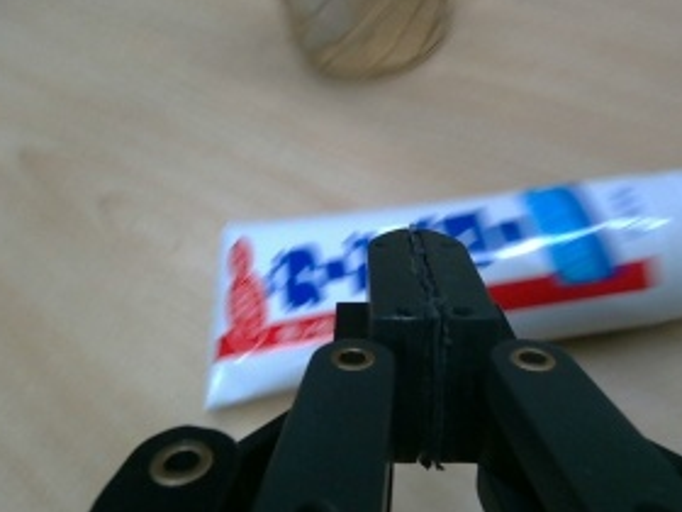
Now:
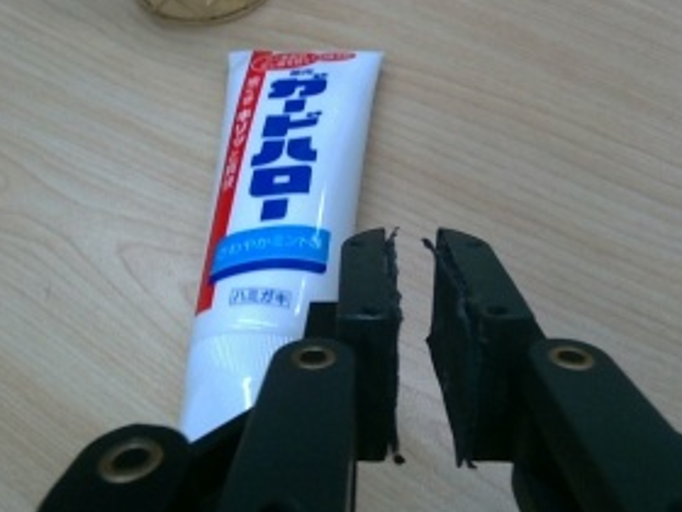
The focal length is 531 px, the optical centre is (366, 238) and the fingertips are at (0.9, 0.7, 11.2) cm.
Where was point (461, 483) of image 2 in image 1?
out of view
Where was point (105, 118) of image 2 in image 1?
[268, 179]
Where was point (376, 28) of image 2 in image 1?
[552, 80]
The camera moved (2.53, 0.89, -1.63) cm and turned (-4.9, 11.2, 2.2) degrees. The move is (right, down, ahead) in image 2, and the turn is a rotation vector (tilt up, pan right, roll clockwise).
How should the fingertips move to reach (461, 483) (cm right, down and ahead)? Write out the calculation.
Match in image 1: out of view, so can't triangulate
Depth by eye ≈ 14.4 cm
Right of the camera = (x - centre x) * depth / focal length = (461 - 366) * 14.4 / 531 = 2.6 cm
Down from the camera = (y - centre y) * depth / focal length = (483 - 238) * 14.4 / 531 = 6.6 cm
From the fingertips = (right, down, depth) - fingertips = (2.6, 6.6, 14.4) - (0.9, 0.7, 11.2) = (1.7, 5.9, 3.2) cm
Would the fingertips close on that exact spot? no
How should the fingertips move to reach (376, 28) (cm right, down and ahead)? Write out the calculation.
Match in image 1: (552, 80)
Lens distortion: small
With the camera's turn undone = (552, 80) rotated by (4.9, -11.2, -2.2) degrees = (438, 33)
Disparity in x = 438 - 376 = 62 px
Pixels from centre = 438 - 366 = 72 px
Depth = (focal length * move right - pixels from centre * move ahead) / disparity = (531 * 2.53 - 72 * (-1.63)) / 62 = (1343.43 - (-117.36)) / 62 = 1460.79 / 62 = 23.6 cm
Right of the camera = (x - centre x) * depth / focal length = (376 - 366) * 23.6 / 531 = 0.4 cm
Down from the camera = (y - centre y) * depth / focal length = (28 - 238) * 23.6 / 531 = -9.3 cm
From the fingertips = (right, down, depth) - fingertips = (0.4, -9.3, 23.6) - (0.9, 0.7, 11.2) = (-0.5, -10.0, 12.4) cm
Would the fingertips close on that exact spot? no
